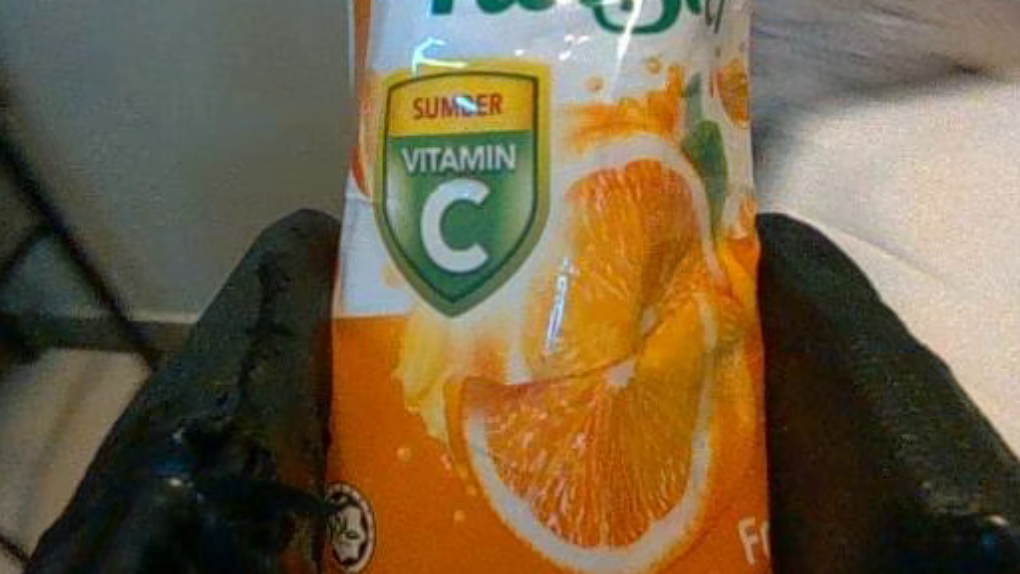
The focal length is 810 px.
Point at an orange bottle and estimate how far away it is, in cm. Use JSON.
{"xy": [544, 497], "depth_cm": 6.8}
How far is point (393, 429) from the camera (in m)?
0.072
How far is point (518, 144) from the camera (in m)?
0.073
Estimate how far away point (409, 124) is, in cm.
7.6
